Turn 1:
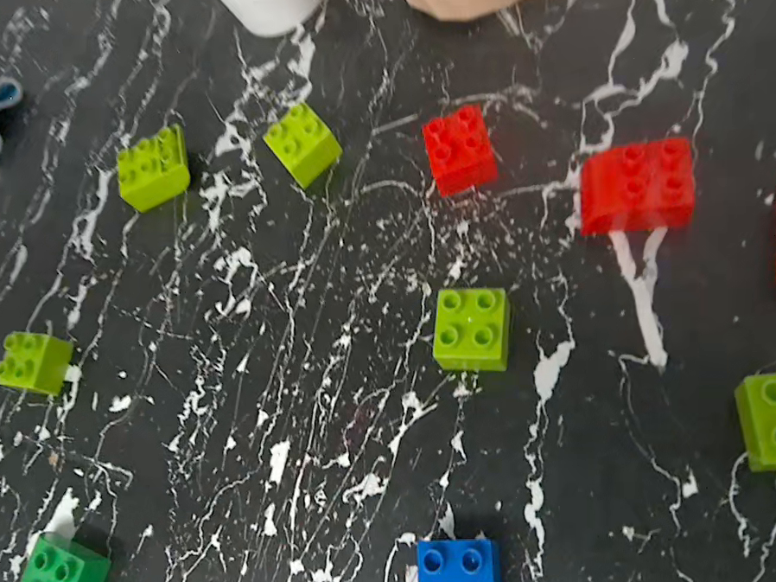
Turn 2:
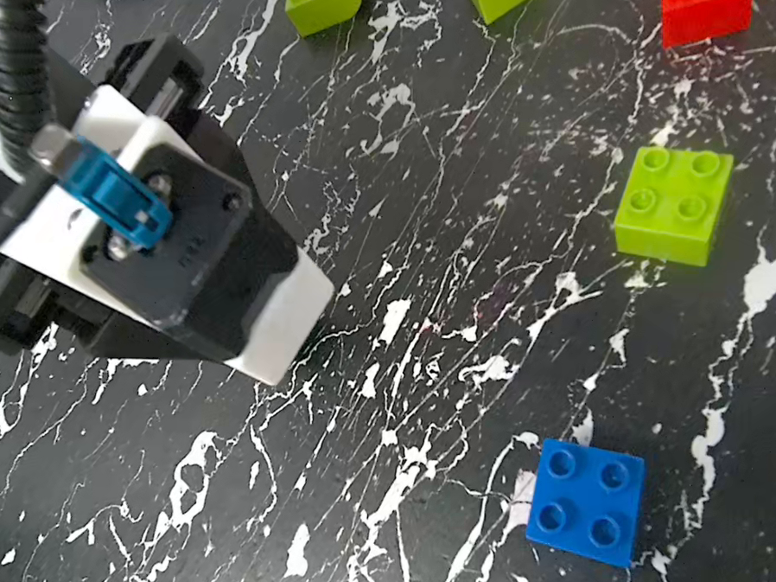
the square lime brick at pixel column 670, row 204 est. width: 3cm
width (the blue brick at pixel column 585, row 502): 3cm
